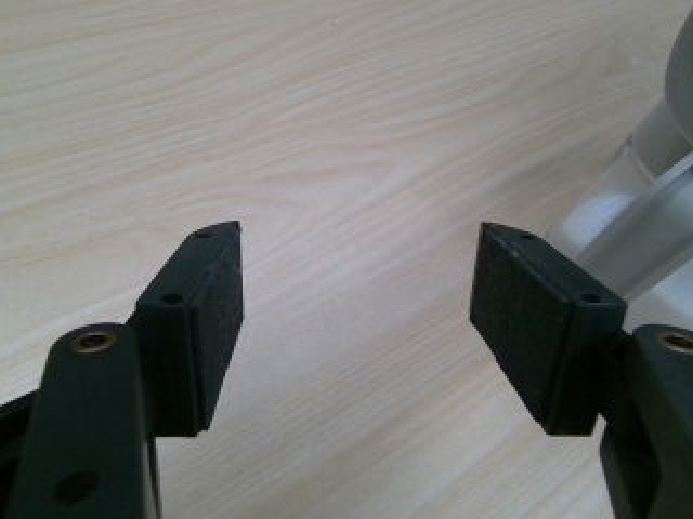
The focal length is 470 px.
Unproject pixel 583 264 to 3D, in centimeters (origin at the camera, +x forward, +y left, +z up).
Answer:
(16.4, -8.2, -0.2)

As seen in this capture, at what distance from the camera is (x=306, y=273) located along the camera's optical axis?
200 mm

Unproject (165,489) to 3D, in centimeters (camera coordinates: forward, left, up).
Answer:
(14.6, 5.7, -7.3)

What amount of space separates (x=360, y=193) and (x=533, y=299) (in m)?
0.15

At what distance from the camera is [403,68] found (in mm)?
298

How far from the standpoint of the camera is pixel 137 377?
0.06 meters

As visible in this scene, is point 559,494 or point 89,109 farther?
point 89,109

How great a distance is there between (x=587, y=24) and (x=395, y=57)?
18.4 centimetres

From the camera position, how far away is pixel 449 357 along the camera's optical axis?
189 mm

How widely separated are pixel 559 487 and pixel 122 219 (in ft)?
0.66

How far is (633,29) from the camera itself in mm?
385

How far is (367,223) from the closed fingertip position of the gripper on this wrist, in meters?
0.11

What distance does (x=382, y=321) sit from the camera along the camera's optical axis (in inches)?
7.60

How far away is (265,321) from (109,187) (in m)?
0.10

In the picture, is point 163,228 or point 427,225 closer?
point 163,228

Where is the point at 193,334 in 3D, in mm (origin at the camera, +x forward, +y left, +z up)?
(76, 25, -12)

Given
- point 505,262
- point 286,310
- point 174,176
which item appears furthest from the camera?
point 174,176

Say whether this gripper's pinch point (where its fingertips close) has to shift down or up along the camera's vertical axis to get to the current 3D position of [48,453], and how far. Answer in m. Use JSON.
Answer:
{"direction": "down", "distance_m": 0.020}

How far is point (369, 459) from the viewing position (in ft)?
0.53

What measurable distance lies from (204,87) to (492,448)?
22.7 cm

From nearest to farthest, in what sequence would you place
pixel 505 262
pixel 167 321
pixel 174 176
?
pixel 167 321, pixel 505 262, pixel 174 176

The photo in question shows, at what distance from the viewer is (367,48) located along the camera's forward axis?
304mm

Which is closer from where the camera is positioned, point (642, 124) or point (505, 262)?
point (505, 262)

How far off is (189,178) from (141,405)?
0.18m

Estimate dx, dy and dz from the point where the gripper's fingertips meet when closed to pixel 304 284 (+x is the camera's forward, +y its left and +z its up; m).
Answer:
(0.085, 0.024, -0.008)

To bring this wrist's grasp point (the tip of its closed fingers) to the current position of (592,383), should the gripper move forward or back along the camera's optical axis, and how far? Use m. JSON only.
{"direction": "back", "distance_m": 0.029}

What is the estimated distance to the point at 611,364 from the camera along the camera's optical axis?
78 mm
